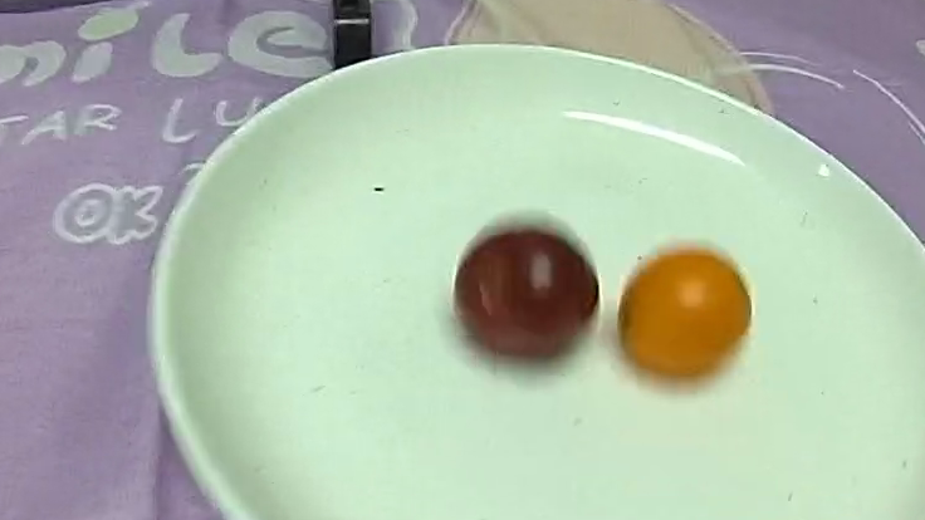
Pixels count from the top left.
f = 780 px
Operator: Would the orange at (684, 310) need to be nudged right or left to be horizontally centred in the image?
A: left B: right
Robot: A: left
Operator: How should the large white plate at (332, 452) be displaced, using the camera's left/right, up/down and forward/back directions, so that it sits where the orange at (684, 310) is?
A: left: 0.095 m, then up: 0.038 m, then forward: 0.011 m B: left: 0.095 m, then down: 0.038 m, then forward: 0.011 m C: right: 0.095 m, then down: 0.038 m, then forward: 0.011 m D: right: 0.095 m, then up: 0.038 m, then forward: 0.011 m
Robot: D: right: 0.095 m, then up: 0.038 m, then forward: 0.011 m
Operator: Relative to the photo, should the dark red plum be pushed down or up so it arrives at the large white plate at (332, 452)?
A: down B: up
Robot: A: down
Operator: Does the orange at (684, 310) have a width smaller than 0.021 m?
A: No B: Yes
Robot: A: No
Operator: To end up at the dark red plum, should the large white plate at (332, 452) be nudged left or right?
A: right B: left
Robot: A: right
